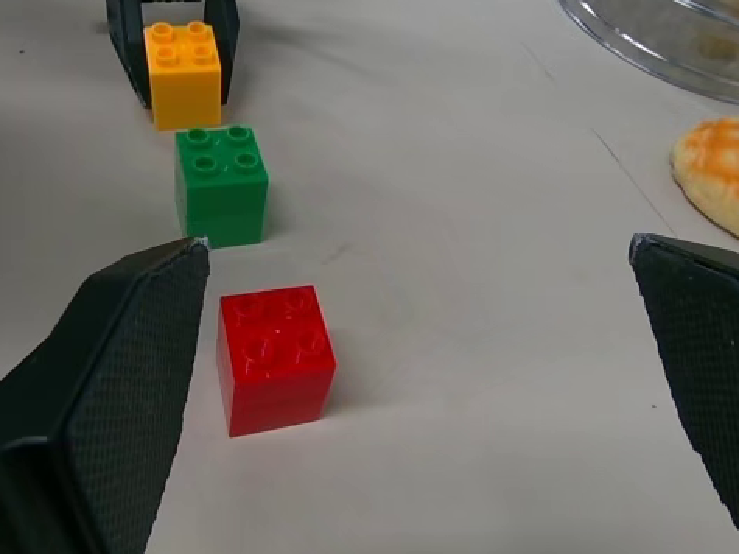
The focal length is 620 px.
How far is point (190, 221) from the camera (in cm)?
23.0
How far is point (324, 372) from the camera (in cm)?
17.9
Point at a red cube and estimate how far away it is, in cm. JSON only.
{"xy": [274, 355], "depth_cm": 17.5}
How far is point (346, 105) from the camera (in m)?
0.327
